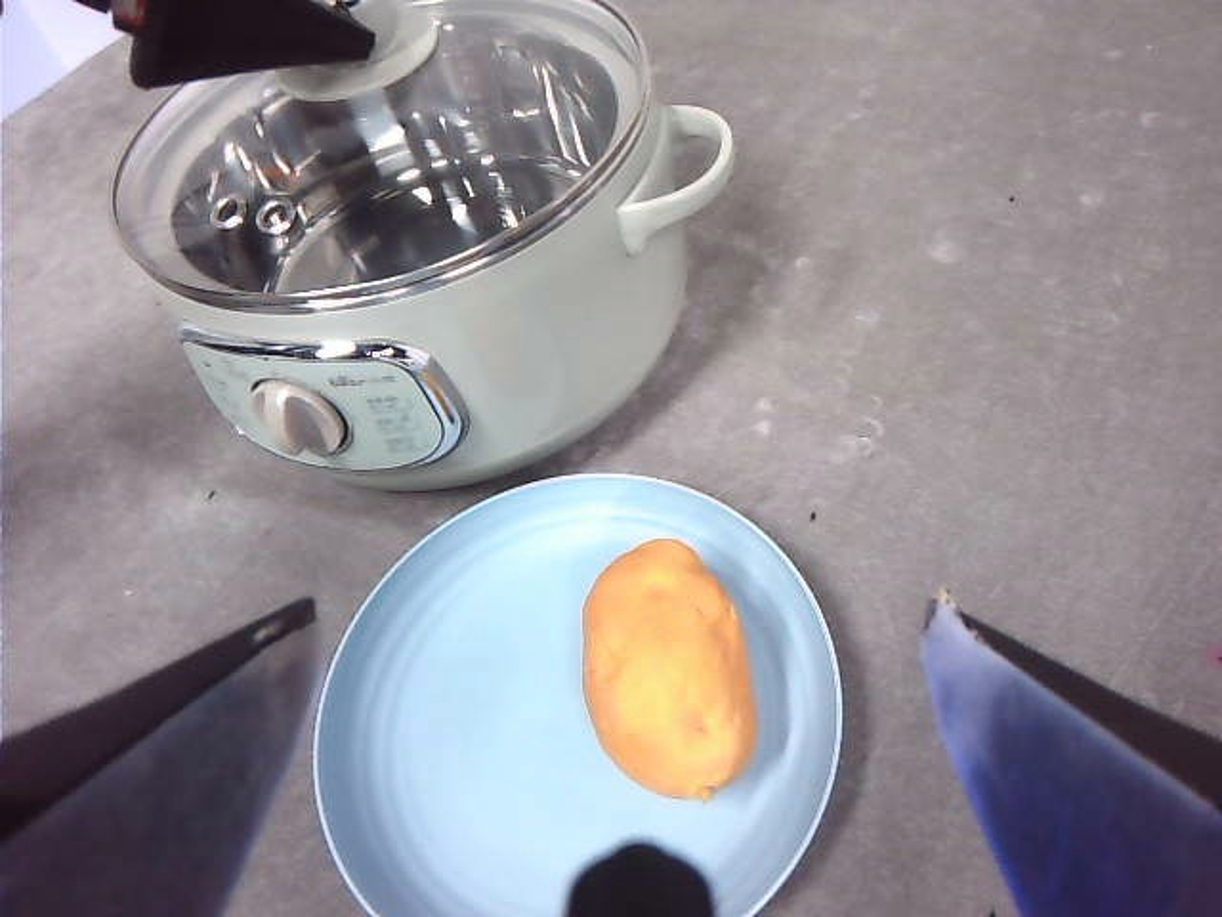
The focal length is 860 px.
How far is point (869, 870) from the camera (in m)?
0.30
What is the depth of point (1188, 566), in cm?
34.2
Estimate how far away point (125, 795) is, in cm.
8.5
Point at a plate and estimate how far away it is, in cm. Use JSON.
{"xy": [468, 788], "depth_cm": 33.1}
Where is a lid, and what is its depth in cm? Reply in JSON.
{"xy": [273, 195], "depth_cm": 44.6}
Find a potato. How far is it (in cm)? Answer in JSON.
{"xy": [669, 663], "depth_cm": 29.1}
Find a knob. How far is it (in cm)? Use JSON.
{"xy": [298, 419], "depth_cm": 34.8}
